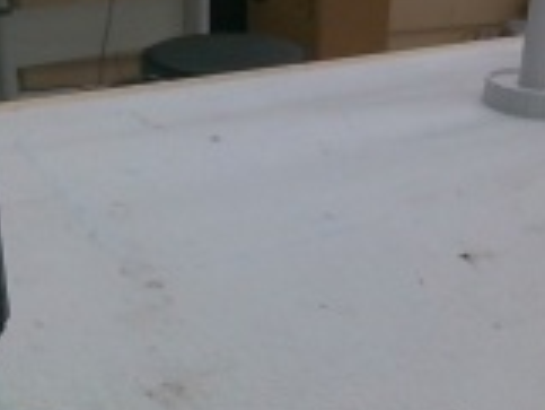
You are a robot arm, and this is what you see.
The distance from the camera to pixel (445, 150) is 41.2 centimeters.
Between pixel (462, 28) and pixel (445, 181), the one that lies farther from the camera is pixel (462, 28).
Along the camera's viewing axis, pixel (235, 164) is 38.4 centimeters out.
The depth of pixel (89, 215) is 31.8 centimeters.
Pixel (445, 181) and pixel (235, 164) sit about 10.7 centimeters from each other.
